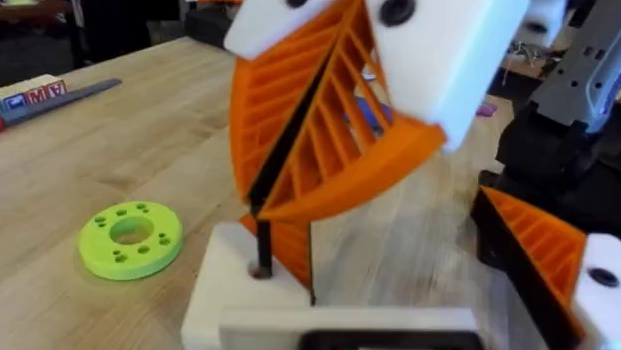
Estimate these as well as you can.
Input: Compute the depth of the desk at pixel <81, 145> in camera coordinates. Measure in mm.
Output: ~466 mm
Input: I want to know how far the white holder at pixel <226, 299> is from the camera. Measure in mm.
Output: ~97 mm
Input: Between the spot at <166, 75> and the spot at <390, 203>, which is further from where the shot was taken?
Output: the spot at <166, 75>
